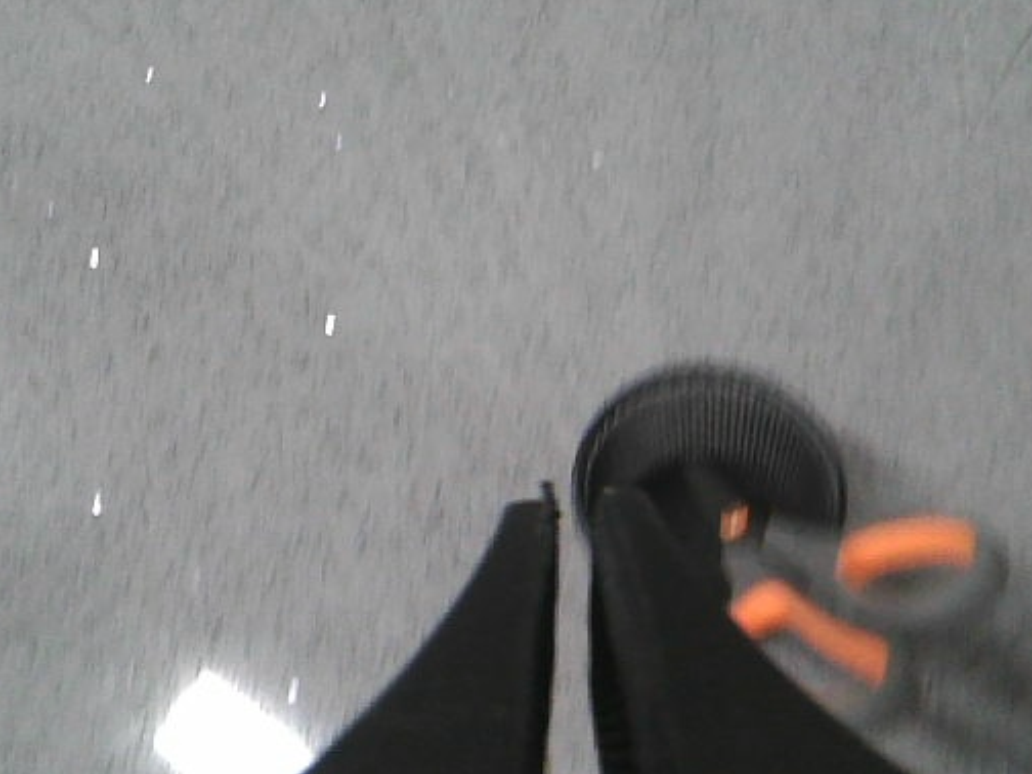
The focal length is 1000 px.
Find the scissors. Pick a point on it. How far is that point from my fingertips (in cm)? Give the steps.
Where the fingertips would meet: pixel (585, 570), depth ≈ 11.7 cm
Scissors: pixel (865, 594), depth ≈ 27.3 cm
Forward = object depth - fingertip depth = 27.3 - 11.7 = 15.6 cm
Right of the fingertips ≈ 7.7 cm
Down from the fingertips ≈ 4.9 cm
Distance = sqrt(forward^2 + right^2 + down^2) = sqrt(15.6^2 + 7.7^2 + 4.9^2) = 18.1 cm
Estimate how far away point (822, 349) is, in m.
0.45
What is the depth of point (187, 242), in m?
0.52
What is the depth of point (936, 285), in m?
0.46
